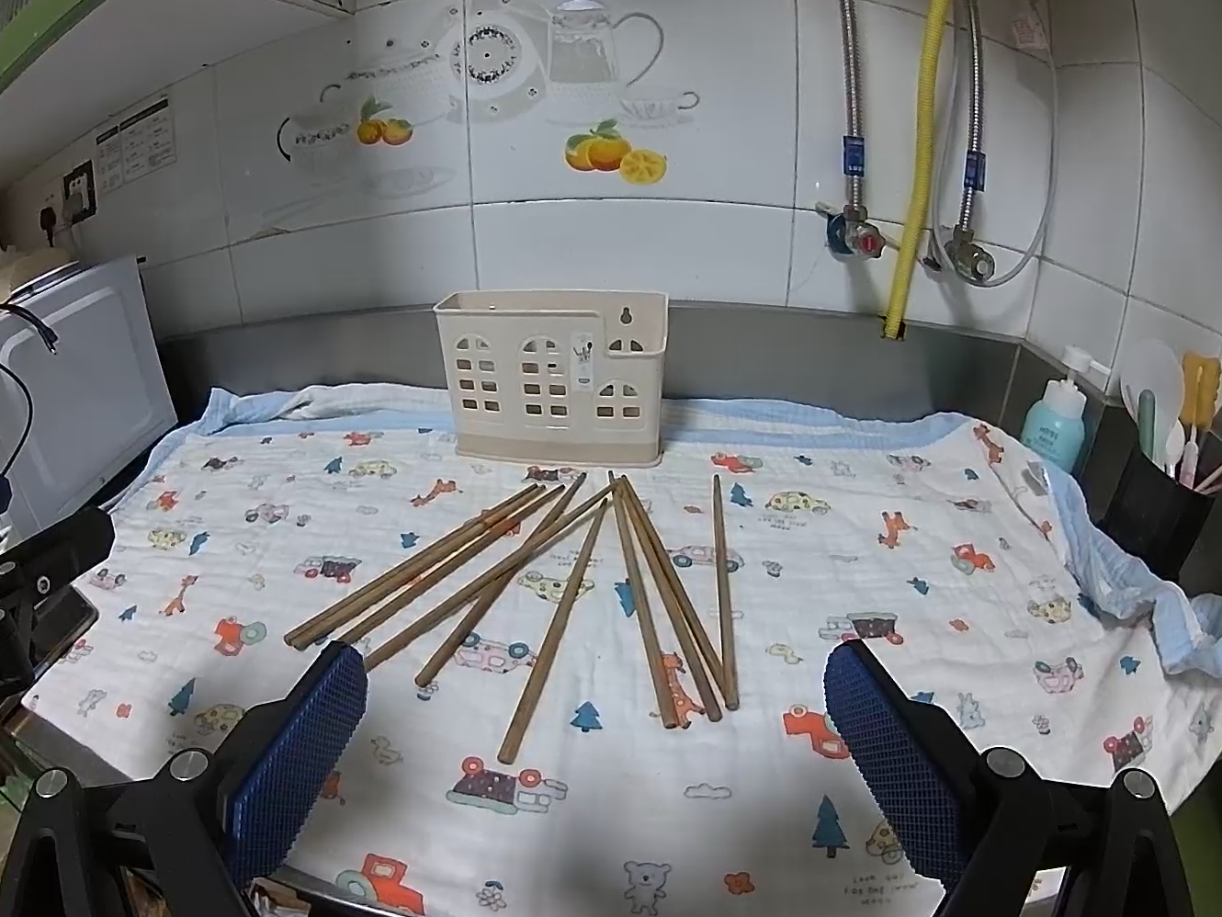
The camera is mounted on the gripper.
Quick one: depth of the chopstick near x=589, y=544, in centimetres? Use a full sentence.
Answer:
Relative to the camera, the chopstick near x=589, y=544 sits at a depth of 40.4 cm.
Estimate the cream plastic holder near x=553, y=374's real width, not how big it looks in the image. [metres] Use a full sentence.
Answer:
The span of the cream plastic holder near x=553, y=374 from edge to edge is 0.188 m.
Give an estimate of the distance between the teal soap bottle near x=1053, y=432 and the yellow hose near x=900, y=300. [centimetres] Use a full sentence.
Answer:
The estimated distance from the yellow hose near x=900, y=300 to the teal soap bottle near x=1053, y=432 is 21.6 cm.
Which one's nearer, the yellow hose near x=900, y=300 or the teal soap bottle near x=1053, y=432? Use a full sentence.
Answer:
Comparing the yellow hose near x=900, y=300 and the teal soap bottle near x=1053, y=432, the smaller distance from the camera belongs to the teal soap bottle.
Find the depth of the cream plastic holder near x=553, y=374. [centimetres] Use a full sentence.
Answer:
The depth of the cream plastic holder near x=553, y=374 is 46.1 cm.
